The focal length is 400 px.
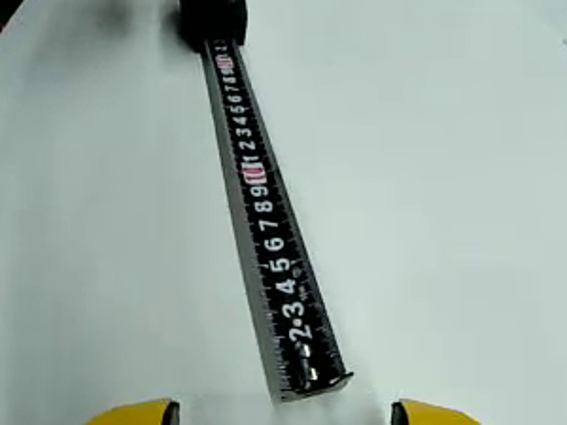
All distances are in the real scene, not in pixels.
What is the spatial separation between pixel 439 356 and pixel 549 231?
0.323 ft

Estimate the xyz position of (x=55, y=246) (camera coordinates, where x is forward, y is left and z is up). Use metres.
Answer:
(0.178, 0.114, -0.018)

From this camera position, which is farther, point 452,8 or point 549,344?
point 452,8

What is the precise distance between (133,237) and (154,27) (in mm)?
205

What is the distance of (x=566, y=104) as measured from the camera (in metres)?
0.243

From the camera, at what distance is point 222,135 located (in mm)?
212

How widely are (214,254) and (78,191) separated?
88 mm

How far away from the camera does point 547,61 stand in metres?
0.276

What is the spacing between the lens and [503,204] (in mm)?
192

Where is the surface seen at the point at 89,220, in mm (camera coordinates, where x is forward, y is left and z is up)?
(187, 98, -4)

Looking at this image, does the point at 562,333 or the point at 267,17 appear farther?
the point at 267,17

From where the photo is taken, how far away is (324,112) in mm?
228

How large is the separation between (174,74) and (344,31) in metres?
0.133

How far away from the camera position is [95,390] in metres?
0.141

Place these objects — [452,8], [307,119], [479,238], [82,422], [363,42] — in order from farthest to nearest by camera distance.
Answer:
[452,8] > [363,42] > [307,119] > [479,238] > [82,422]

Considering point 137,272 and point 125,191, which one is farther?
point 125,191

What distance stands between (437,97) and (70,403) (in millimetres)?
264

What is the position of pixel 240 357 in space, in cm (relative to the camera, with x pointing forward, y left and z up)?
(15.1, 1.7, -5.8)

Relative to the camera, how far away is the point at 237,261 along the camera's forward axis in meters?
0.175

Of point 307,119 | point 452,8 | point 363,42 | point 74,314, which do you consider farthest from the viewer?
point 452,8

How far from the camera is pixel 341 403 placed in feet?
0.463

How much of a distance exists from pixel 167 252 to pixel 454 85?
0.694 ft

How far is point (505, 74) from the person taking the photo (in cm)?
25.8
